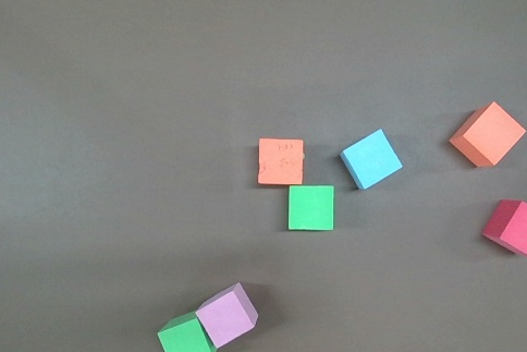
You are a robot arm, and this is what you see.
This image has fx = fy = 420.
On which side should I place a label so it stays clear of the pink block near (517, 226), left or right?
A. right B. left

B.

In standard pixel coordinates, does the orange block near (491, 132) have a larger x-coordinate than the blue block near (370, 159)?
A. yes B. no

A.

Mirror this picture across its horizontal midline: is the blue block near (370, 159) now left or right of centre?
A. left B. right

B.

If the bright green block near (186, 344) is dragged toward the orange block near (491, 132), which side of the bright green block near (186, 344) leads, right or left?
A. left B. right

B.

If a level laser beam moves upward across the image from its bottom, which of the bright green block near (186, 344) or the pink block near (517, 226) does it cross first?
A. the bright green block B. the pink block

A.

